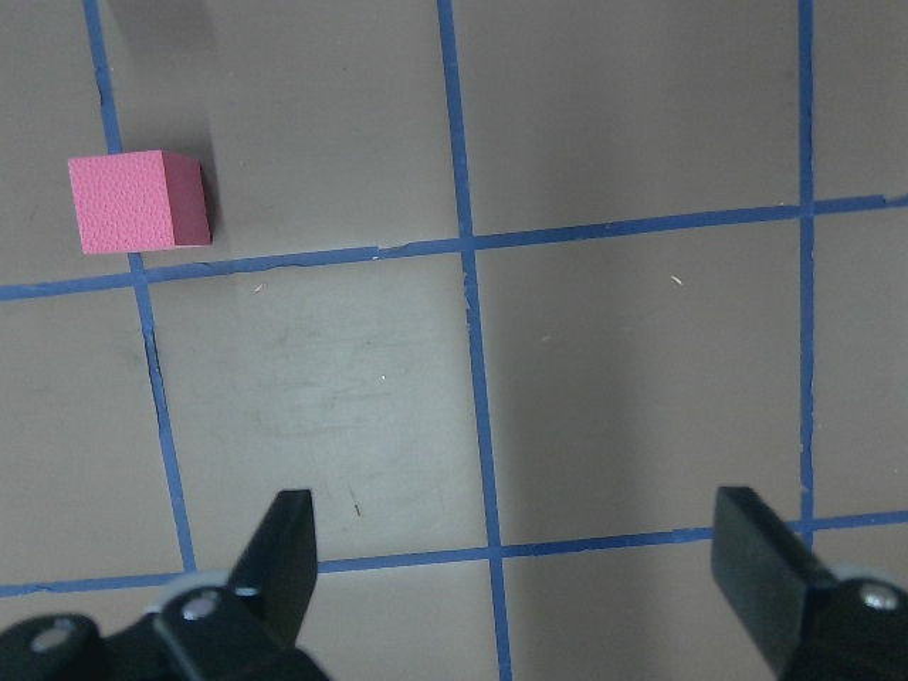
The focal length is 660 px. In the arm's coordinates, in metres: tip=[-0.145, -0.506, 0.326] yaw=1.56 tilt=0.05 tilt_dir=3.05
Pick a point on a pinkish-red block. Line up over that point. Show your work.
Pinkish-red block: at (139, 199)
Spot straight below the gripper: (490, 322)
Offset right in the picture: about -0.217 m
Offset up in the picture: about 0.090 m
Picture right, in the arm's axes = (cos(yaw), sin(yaw)) = (cos(1.56), sin(1.56)) = (0.011, 1.000)
Picture up, in the arm's axes = (-sin(yaw), cos(yaw)) = (-1.000, 0.011)
Move = offset right * picture right + offset up * picture up = -0.217 * (0.011, 1.000) + 0.090 * (-1.000, 0.011) = (-0.092, -0.216) m
Goal = tip + move = (-0.145, -0.506) + (-0.092, -0.216) = (-0.237, -0.722) m
Length of the move = sqrt((-0.092)^2 + (-0.216)^2) = 0.235 m
Lined up to begin with (within 0.02 m)? 0.235 >= 0.02, so no
